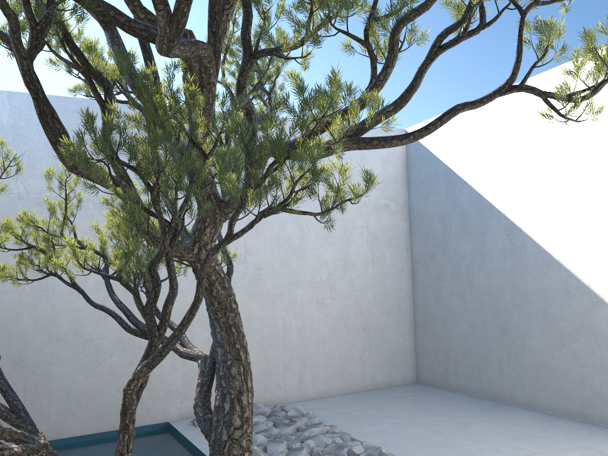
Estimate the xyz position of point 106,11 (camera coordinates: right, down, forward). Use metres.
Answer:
(-0.44, -0.48, 1.28)

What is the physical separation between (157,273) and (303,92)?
615 millimetres

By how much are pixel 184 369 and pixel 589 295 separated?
3.33 m

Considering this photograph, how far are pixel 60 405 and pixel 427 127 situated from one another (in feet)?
13.0

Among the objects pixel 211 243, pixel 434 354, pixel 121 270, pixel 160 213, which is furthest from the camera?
pixel 434 354

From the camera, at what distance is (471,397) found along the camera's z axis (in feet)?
16.8

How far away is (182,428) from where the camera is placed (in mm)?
4465

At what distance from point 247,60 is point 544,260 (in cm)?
367

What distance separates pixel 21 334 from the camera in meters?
4.25

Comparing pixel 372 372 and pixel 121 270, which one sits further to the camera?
pixel 372 372

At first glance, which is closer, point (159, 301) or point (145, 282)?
point (145, 282)

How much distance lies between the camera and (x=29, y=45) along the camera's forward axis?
1.32 metres

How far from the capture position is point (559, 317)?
14.4 feet

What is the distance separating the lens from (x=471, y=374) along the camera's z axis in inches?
206

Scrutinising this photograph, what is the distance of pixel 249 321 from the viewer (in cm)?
512

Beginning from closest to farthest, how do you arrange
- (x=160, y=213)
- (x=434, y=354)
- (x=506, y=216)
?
(x=160, y=213) → (x=506, y=216) → (x=434, y=354)

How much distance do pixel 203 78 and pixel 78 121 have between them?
136 inches

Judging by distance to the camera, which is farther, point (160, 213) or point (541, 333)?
point (541, 333)

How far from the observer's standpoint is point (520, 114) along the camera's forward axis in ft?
15.7

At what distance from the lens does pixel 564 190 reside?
173 inches

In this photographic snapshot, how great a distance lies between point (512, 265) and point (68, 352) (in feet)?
12.4

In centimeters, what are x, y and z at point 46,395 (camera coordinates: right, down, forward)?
(-203, 132, 428)

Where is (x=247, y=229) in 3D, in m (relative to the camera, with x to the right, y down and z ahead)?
(-0.14, 0.00, 1.35)
